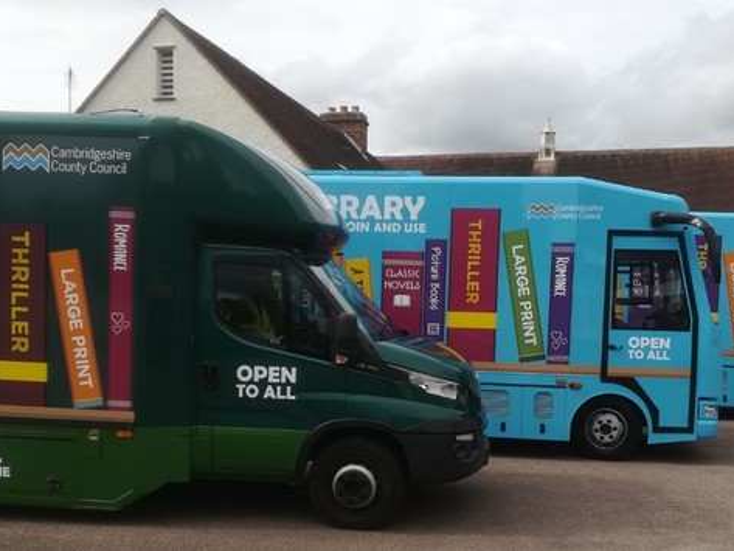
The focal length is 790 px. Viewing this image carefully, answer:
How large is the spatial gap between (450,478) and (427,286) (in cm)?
308

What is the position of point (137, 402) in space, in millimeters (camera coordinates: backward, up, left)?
(-5666, -905, 1631)

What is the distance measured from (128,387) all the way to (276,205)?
1669 mm

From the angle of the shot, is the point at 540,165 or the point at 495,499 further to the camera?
the point at 540,165

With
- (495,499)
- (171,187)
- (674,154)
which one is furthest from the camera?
(674,154)

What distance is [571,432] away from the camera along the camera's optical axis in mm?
8339

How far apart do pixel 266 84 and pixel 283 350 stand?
73.3 ft

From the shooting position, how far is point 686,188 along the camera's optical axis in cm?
2812

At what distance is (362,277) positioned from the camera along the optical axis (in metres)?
8.65

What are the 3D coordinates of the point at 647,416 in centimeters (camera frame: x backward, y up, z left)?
(-814, -147, -293)

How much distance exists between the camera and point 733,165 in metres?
28.7

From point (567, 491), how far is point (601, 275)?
7.49ft

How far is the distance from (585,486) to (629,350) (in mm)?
1623

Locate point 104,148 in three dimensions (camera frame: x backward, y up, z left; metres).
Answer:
(-5.67, 0.90, 1.86)

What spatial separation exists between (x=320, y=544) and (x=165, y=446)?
51.3 inches

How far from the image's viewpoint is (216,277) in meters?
5.77

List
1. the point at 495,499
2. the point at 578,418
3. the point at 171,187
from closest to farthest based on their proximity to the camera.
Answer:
the point at 171,187 < the point at 495,499 < the point at 578,418

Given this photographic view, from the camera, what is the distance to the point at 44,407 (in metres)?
5.70

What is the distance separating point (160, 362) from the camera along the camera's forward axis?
18.6 feet

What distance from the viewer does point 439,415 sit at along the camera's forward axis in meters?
5.69

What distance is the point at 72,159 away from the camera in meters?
5.67

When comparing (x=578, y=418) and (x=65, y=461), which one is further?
(x=578, y=418)

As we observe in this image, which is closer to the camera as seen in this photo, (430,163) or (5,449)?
(5,449)
